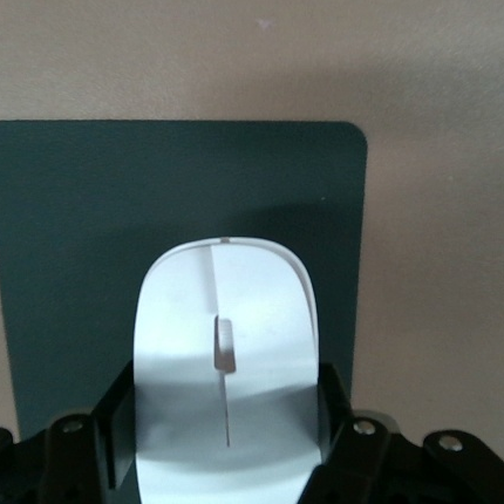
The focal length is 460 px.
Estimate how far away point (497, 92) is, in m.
0.19
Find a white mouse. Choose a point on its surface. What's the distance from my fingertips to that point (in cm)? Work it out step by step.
Where the fingertips would meet: pixel (230, 399), depth ≈ 16.4 cm
White mouse: pixel (225, 340), depth ≈ 13.3 cm
Ahead = object depth - fingertip depth = 13.3 - 16.4 = -3.1 cm
Right of the fingertips ≈ 0.0 cm
Down from the fingertips ≈ -2.9 cm
Distance = √(ahead² + right² + down²) = √((-3.1)² + 0.0² + (-2.9)²) = 4.2 cm
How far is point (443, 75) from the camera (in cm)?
19.0
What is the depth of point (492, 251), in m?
0.21
